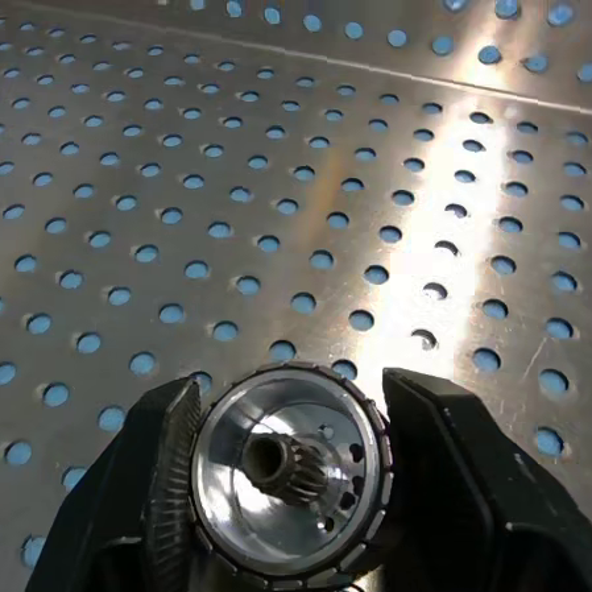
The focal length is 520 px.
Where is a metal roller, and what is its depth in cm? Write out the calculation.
Location: (286, 491)
Edge pixels: (292, 363), (292, 587)
Size in the image = 587 - 363 = 224 px
Real size ≈ 3.8 cm
Distance from the camera = focal length * real size / size in the image = 520 * 3.8 / 224 = 8.8 cm
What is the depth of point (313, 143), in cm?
17.8
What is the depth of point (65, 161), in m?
0.179
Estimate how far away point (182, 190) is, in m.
0.168
